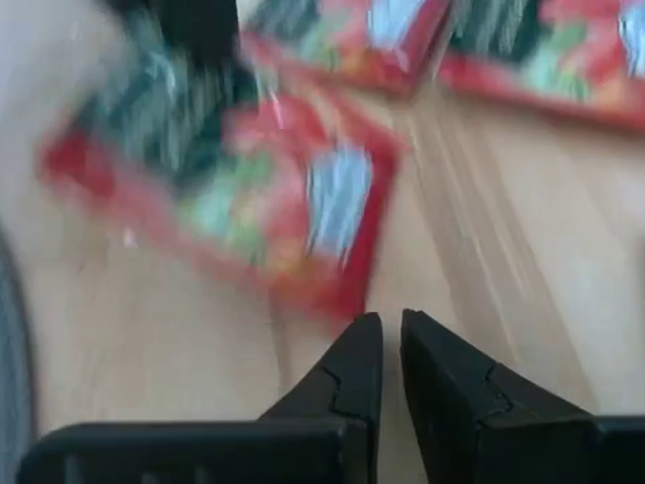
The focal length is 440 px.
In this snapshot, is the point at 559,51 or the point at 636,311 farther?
the point at 559,51

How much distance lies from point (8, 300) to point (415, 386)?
0.386 feet

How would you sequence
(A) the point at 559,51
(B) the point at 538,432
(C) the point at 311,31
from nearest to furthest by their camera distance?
(B) the point at 538,432 → (A) the point at 559,51 → (C) the point at 311,31

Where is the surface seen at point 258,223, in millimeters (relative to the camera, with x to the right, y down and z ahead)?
(-17, -5, 118)

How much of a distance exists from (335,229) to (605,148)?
7.9 cm

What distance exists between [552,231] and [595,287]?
17mm

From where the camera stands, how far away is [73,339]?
0.120 meters

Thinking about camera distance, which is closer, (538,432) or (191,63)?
(538,432)

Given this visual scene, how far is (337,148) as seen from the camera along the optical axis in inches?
5.00

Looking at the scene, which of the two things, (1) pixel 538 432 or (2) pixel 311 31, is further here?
(2) pixel 311 31

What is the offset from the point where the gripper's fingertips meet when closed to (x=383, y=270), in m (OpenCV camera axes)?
(0.000, -0.013, 0.003)

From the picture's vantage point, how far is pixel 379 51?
0.137m

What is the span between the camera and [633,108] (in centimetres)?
11.0

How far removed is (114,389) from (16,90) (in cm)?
12.4

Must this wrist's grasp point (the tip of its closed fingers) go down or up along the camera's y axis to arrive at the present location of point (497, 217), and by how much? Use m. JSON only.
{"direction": "up", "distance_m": 0.027}

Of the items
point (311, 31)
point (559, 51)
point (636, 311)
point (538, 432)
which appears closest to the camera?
point (538, 432)

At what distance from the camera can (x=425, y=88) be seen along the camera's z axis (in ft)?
0.444

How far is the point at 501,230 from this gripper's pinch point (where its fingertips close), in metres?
0.038

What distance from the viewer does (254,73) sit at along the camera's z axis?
0.449 ft

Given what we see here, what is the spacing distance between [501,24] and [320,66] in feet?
0.185

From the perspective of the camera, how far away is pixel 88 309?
0.122 metres

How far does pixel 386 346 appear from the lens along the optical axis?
4.07 inches

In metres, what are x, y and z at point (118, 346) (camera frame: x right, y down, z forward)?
(-0.053, 0.027, 0.116)

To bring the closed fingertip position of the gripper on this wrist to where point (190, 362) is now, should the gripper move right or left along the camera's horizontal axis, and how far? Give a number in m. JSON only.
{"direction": "left", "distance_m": 0.049}

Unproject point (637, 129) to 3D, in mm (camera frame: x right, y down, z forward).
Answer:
(89, -32, 117)

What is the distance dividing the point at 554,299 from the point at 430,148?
5.4 cm

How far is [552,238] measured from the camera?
0.351 feet
